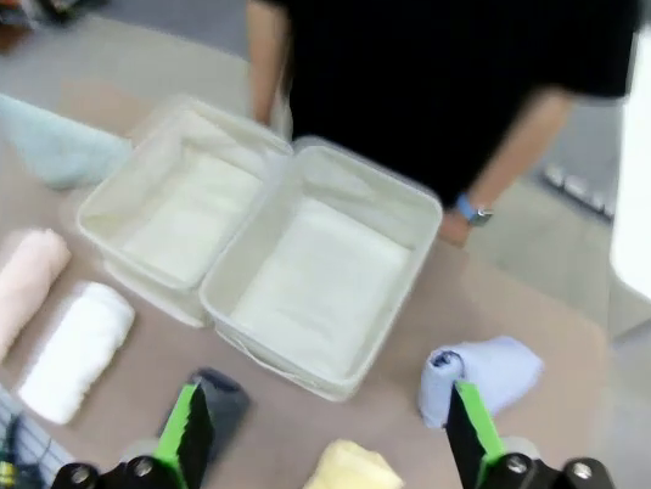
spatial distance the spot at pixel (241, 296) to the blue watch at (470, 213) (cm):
37.8
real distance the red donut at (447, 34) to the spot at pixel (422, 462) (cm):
Red donut not visible
